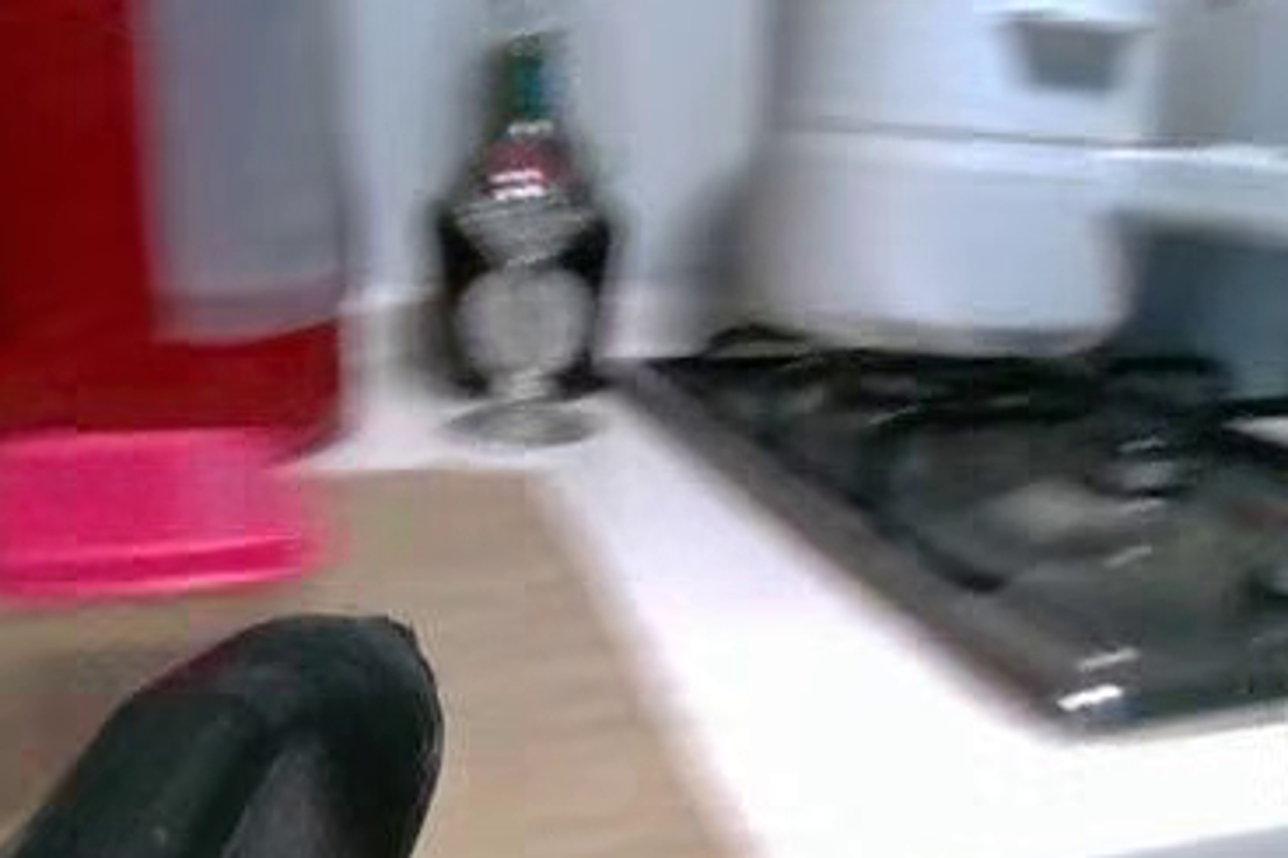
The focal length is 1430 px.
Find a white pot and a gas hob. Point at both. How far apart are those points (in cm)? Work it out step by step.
White pot: pixel (908, 36), depth ≈ 60.8 cm
Gas hob: pixel (1079, 523), depth ≈ 51.4 cm
Offset in the image plane ≈ 21.5 cm
Depth offset = 60.8 - 51.4 = 9.4 cm
Total distance = sqrt(offset in the image plane^2 + depth offset^2) = sqrt(21.5^2 + 9.4^2) = 23.5 cm
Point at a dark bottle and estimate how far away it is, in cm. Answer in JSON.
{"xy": [526, 236], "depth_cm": 63.7}
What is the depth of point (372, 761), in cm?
9.0
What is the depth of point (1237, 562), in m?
0.45
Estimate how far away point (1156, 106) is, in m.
0.65
